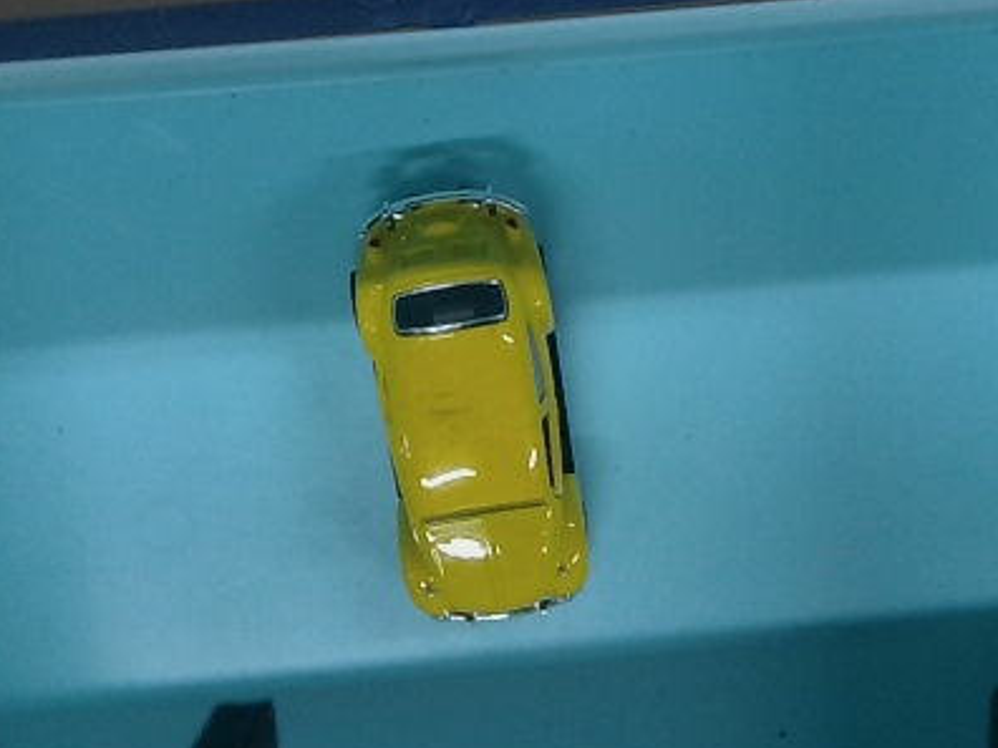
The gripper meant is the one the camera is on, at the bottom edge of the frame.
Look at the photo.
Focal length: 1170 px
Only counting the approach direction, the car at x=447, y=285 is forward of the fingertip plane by 96 millimetres.
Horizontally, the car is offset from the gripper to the left.
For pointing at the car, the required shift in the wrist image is up.
